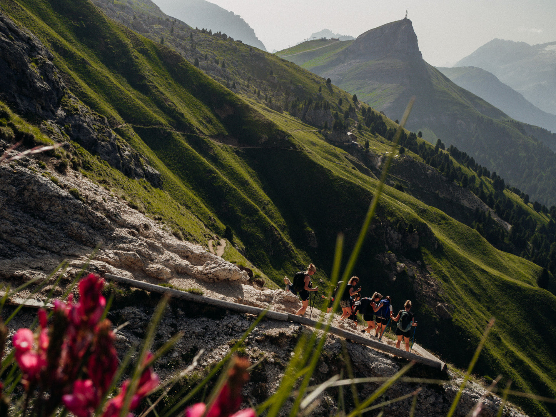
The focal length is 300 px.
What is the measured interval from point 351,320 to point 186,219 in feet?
132

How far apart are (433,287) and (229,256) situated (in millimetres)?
46623

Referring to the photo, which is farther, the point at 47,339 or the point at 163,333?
the point at 163,333

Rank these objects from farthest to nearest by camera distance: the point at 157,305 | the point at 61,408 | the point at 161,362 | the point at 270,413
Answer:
the point at 157,305
the point at 161,362
the point at 61,408
the point at 270,413

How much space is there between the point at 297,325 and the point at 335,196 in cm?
6942

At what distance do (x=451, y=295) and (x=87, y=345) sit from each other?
79.2m

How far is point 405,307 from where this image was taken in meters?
14.2

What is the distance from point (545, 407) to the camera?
52250mm

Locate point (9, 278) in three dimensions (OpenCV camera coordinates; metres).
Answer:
(-8.36, 2.19, 9.46)

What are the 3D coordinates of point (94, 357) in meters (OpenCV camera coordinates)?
(-0.72, 0.58, 1.19)

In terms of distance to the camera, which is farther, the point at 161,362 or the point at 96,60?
the point at 96,60

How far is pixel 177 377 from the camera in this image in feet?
4.86

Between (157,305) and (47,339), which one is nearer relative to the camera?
(47,339)

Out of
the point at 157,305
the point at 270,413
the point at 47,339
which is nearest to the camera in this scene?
the point at 270,413

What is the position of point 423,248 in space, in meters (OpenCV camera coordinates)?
(36.12, 9.96, 75.31)

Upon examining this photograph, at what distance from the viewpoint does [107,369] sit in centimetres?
121

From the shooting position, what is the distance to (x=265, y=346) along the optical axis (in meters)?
10.9

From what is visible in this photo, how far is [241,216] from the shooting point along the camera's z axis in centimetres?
6625

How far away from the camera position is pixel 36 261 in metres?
10.7

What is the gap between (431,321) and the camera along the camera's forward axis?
205 feet

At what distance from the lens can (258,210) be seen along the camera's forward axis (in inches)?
2712

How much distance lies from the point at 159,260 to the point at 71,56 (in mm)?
75587

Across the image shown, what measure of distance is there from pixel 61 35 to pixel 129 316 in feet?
302
